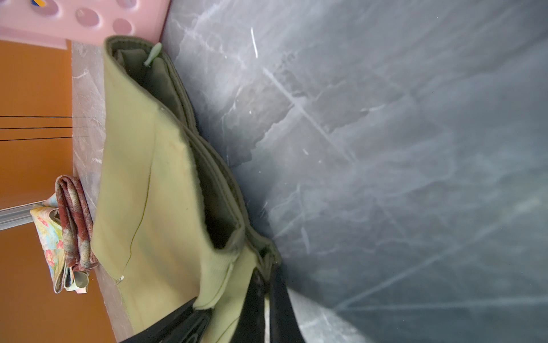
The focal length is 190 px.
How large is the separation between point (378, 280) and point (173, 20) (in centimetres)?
16.3

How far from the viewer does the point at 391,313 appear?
6.7cm

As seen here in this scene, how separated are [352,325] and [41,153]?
73.2 centimetres

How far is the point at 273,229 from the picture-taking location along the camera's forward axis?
0.10 metres

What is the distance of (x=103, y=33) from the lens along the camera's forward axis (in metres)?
0.11

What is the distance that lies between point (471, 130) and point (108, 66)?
0.530 ft

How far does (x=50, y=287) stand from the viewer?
56.6 centimetres

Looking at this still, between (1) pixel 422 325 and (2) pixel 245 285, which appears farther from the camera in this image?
(2) pixel 245 285

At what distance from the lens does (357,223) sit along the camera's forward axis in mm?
69

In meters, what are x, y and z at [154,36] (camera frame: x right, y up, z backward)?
(-0.073, 0.078, -0.124)

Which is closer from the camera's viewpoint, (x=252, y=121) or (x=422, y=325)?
(x=422, y=325)

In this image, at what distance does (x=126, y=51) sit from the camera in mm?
115

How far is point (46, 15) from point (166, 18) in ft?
0.18

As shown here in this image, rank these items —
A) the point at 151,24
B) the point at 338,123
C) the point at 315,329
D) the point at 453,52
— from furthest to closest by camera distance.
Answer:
the point at 151,24
the point at 315,329
the point at 338,123
the point at 453,52

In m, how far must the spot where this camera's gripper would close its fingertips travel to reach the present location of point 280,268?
0.008

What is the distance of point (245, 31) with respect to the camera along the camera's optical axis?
3.38 inches

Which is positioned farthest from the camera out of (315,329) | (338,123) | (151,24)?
(151,24)

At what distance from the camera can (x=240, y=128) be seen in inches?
3.85

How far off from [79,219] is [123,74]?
0.52 metres

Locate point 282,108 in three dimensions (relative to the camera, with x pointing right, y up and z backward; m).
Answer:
(0.006, 0.023, -0.081)

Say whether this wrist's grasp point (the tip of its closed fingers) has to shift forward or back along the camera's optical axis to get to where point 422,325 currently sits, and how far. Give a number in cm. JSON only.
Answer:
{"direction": "back", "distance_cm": 3.3}

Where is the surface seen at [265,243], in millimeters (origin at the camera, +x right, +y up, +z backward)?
(-1, -36, -95)

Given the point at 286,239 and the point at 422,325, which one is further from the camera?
the point at 286,239

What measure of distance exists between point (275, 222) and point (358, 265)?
3.9cm

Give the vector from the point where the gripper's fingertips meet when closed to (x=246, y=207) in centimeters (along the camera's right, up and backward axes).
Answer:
(-1.0, 2.9, -1.1)

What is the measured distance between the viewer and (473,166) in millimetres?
49

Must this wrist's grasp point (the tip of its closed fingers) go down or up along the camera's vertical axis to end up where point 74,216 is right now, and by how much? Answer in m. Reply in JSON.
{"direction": "down", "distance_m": 0.060}
